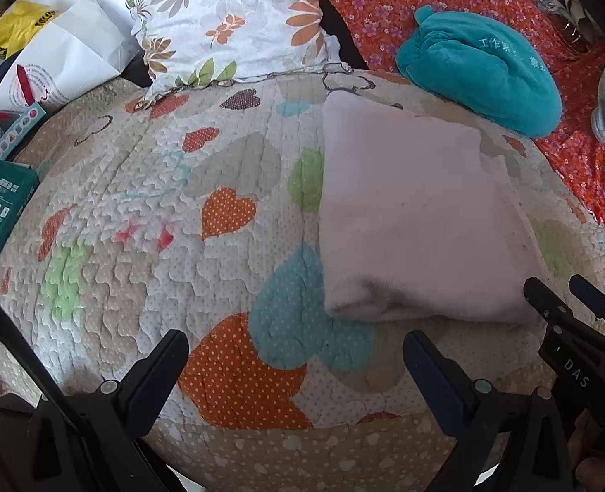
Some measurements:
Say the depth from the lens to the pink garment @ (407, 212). 16.5 cm
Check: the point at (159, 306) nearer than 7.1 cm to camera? no
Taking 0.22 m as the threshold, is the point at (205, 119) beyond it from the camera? yes
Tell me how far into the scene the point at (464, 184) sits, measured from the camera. 19.2 cm
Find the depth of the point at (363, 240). 15.1 cm
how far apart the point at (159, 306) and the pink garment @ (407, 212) 19.8 cm
